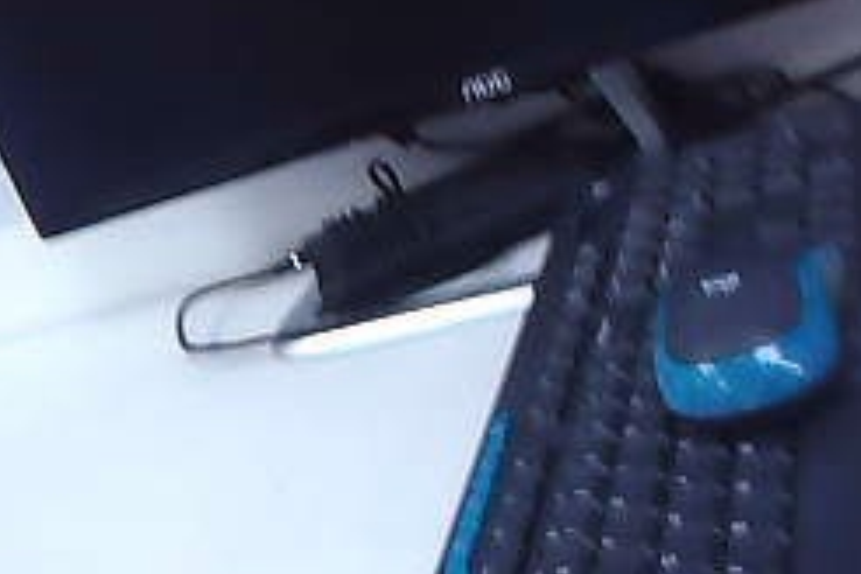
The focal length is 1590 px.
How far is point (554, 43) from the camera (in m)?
0.71
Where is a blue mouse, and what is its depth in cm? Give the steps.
Location: (743, 313)
Edges: (656, 327), (838, 327)
Apparent size = 838 - 656 = 182 px
Physical size ≈ 5.3 cm
Depth = focal length · physical size / apparent size = 1590 · 5.3 / 182 = 46.3 cm
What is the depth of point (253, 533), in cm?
60.8
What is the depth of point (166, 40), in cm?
78.4
